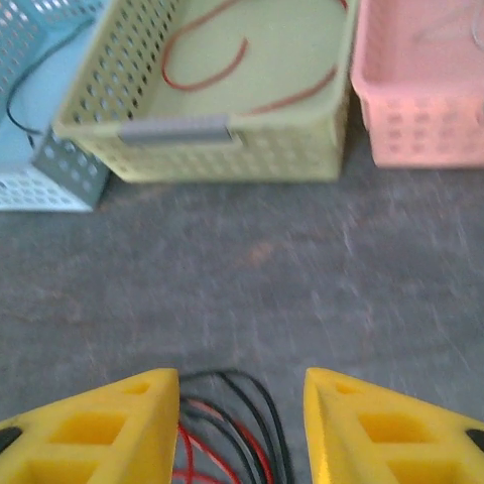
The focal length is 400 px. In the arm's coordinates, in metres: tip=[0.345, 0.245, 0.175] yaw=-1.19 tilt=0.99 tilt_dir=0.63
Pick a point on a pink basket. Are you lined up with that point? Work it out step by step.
Pink basket: pixel (421, 91)
Where the gripper would land if lowered straight down: (338, 422)
Gap right in the image ~ 0.071 m
Gap up in the image ~ 0.146 m
Image right, in the arm's axes = (cos(yaw), sin(yaw)) = (cos(-1.19), sin(-1.19)) = (0.372, -0.928)
Image up, in the arm's axes = (-sin(yaw), cos(yaw)) = (0.928, 0.372)
Move = gap right * image right + gap up * image up = 0.071 * (0.372, -0.928) + 0.146 * (0.928, 0.372) = (0.162, -0.012) m
Target = tip + move = (0.345, 0.245) + (0.162, -0.012) = (0.507, 0.233) m
Distance to move = sqrt(0.162**2 + (-0.012)**2) = 0.162 m
Lined up (within 0.02 m)? 0.162 >= 0.02, so no
